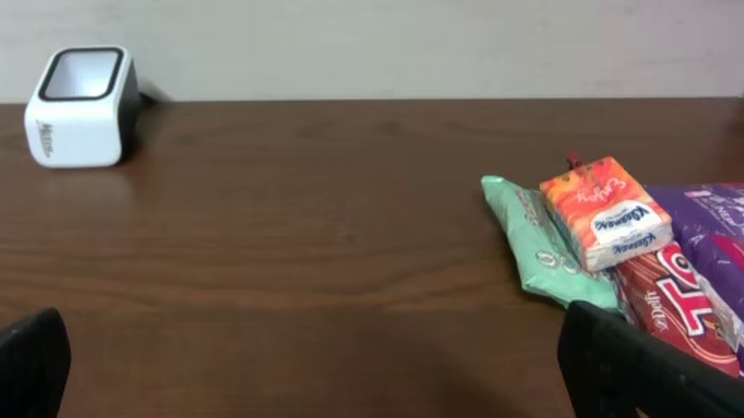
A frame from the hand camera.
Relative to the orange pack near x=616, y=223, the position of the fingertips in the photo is lower.
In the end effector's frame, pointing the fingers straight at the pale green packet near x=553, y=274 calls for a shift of 6.2 inches right and 4.6 inches down.
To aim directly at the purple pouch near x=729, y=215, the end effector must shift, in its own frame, down.
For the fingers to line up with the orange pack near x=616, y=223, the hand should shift 7.6 inches right.
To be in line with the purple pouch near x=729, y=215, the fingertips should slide 10.8 inches right.
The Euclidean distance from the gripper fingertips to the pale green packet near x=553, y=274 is 10.6 inches.
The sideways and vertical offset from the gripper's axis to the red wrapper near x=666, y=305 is 8.2 inches right and 4.5 inches down.
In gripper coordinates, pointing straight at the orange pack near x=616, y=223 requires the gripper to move down.
